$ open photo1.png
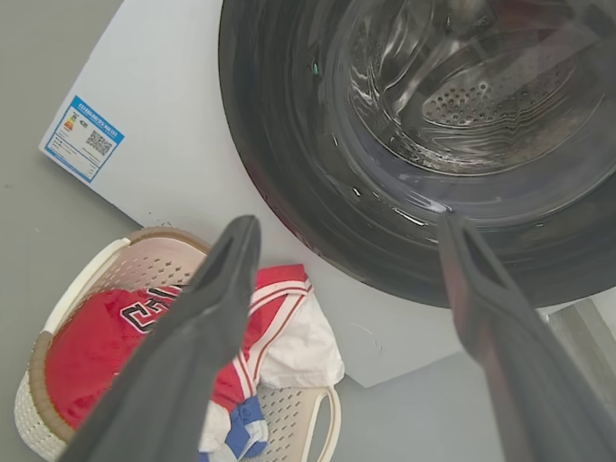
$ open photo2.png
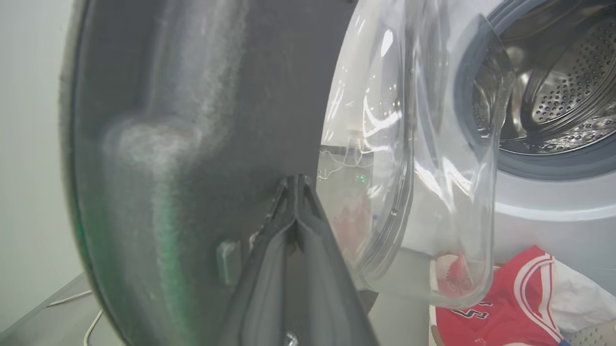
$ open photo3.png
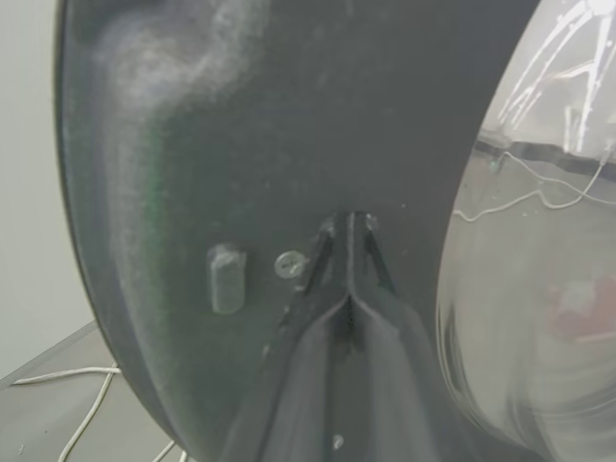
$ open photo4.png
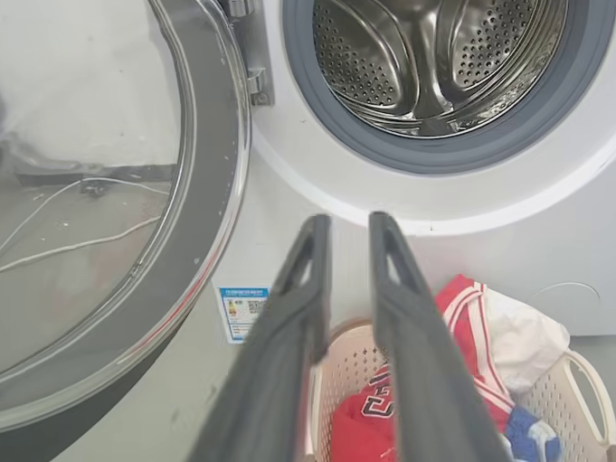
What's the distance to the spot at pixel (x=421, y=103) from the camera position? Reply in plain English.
Its depth is about 0.868 meters.
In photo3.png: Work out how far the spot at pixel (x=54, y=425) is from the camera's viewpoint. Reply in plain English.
It's about 0.770 meters away.
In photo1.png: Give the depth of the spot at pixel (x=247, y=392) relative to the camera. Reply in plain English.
The camera is 0.574 meters from the spot at pixel (x=247, y=392).
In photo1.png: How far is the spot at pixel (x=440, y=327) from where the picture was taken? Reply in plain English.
0.623 meters, roughly.
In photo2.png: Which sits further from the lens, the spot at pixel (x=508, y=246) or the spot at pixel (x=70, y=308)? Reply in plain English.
The spot at pixel (x=70, y=308), it's more distant.
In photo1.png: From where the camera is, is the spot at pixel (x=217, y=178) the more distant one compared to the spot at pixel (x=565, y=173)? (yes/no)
Yes
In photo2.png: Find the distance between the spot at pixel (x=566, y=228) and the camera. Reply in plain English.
The camera is 0.427 meters from the spot at pixel (x=566, y=228).
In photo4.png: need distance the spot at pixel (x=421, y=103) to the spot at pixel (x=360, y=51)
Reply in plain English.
Looks like 0.165 meters.
